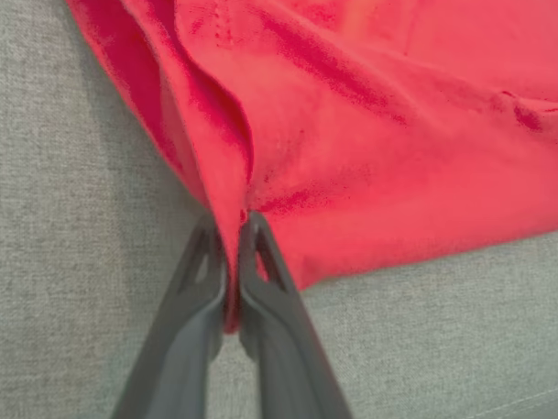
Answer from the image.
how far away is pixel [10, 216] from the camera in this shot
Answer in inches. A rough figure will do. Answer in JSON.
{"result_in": 5}
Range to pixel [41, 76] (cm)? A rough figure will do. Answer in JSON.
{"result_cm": 14}
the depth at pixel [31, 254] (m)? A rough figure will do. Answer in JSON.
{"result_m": 0.12}
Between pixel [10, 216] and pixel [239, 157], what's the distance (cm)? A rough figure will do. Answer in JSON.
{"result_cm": 7}
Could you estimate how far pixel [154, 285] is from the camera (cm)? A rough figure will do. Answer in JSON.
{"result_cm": 14}
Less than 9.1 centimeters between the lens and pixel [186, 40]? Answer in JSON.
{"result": false}
